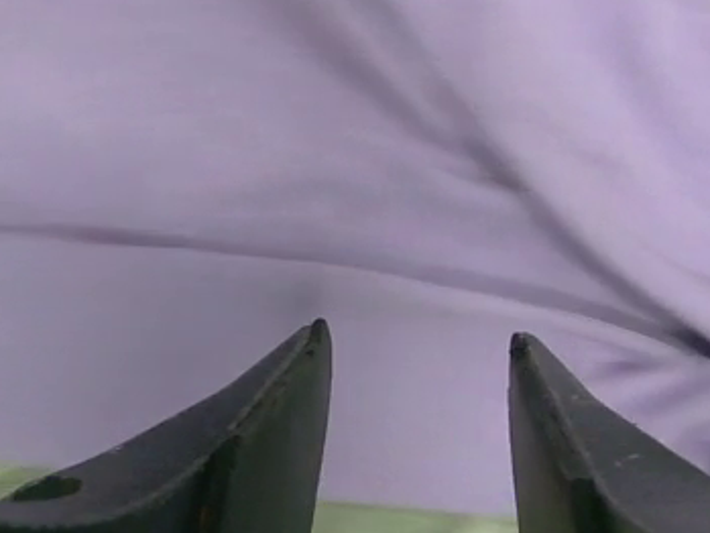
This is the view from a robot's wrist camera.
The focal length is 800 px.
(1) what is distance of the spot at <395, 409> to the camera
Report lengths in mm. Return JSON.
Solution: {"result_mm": 296}
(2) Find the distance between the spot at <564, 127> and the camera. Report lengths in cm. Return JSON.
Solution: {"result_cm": 30.5}
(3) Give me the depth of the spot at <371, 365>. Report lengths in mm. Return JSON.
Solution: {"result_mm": 287}
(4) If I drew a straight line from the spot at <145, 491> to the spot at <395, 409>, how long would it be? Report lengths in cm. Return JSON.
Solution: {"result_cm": 22.3}
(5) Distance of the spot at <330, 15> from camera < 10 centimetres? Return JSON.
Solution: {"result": false}
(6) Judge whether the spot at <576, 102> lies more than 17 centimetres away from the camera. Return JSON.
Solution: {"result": true}
